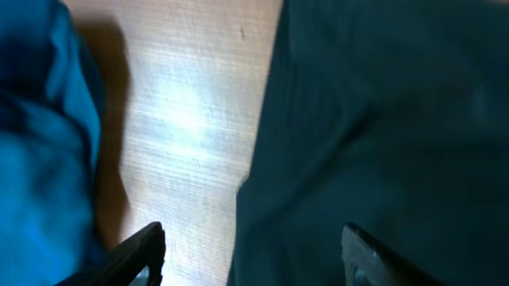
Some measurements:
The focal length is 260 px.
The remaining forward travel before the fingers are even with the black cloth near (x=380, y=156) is 2.7 inches.
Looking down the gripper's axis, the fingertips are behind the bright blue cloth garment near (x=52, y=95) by 3.6 inches.
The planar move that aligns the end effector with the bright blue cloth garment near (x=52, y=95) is 5.2 inches to the left and 1.1 inches up.
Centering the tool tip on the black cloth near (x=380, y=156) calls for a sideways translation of 3.1 inches to the right.
